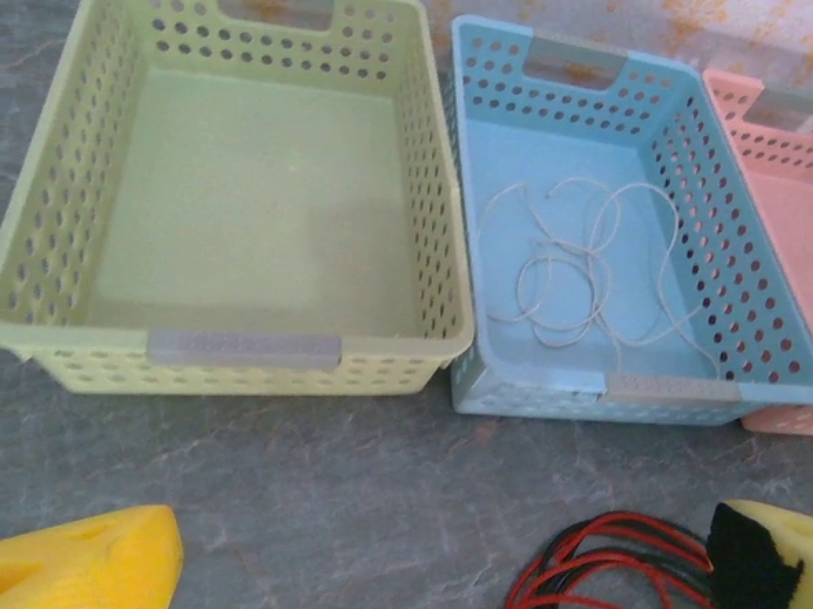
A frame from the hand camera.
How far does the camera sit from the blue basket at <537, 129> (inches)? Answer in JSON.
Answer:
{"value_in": 18.6}
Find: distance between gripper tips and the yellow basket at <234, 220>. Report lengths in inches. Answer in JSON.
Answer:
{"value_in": 12.4}
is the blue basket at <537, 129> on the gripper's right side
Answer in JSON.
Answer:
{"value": true}
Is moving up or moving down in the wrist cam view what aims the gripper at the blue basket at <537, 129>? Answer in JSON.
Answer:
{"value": "up"}
